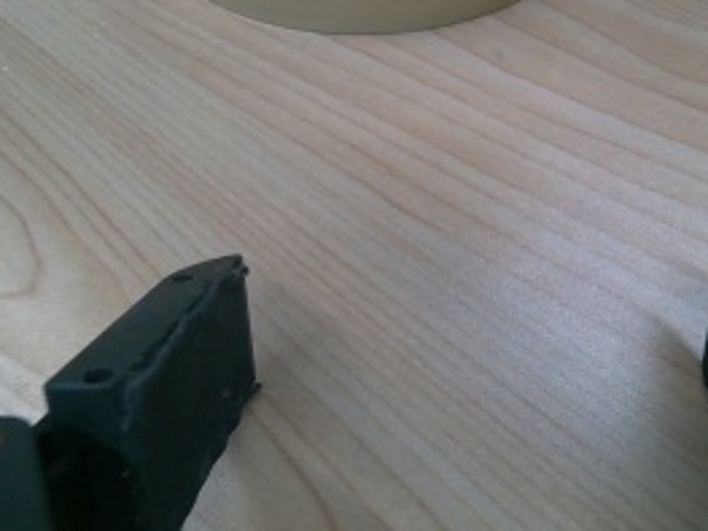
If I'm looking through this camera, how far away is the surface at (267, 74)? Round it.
Approximately 5 inches.

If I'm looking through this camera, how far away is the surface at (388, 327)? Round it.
Approximately 4 inches.

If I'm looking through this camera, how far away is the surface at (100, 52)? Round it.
Approximately 6 inches.

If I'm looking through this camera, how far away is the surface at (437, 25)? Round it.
Approximately 5 inches.

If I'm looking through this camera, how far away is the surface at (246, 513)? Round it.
Approximately 4 inches.

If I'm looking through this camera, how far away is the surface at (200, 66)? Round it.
Approximately 6 inches.

